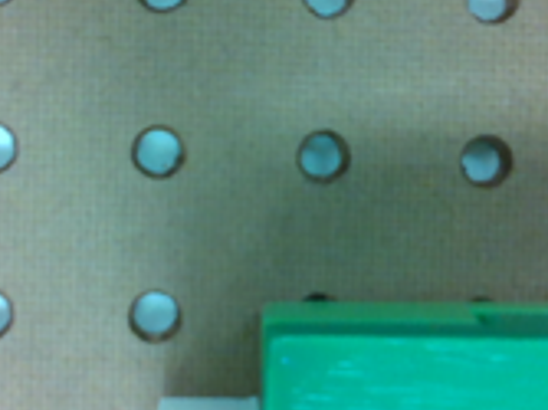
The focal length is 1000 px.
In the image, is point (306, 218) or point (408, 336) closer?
point (408, 336)

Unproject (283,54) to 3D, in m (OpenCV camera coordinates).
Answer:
(0.002, -0.023, 0.154)

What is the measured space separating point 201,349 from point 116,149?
34 mm

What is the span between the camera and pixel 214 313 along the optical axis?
156 mm

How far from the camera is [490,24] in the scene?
157 millimetres

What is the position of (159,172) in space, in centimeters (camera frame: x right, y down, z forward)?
(-1.8, -0.5, 15.6)

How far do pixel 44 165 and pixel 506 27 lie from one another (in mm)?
75

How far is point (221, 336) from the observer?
157mm

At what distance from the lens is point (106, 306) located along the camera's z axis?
15.5cm

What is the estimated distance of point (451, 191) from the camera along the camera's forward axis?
0.158m

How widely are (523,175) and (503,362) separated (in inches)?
1.63

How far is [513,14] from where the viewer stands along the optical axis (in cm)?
15.7

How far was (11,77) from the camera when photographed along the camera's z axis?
15.1 cm

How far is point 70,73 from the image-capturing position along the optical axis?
0.499ft

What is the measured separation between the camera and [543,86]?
158 mm

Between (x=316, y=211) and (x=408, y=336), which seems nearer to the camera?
(x=408, y=336)

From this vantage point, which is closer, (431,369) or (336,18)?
(431,369)

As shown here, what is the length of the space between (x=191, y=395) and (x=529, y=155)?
0.065m

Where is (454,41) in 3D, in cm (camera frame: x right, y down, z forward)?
(2.8, -2.5, 15.6)

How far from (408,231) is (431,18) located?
33mm

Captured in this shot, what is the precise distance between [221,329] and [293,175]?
1.04 inches
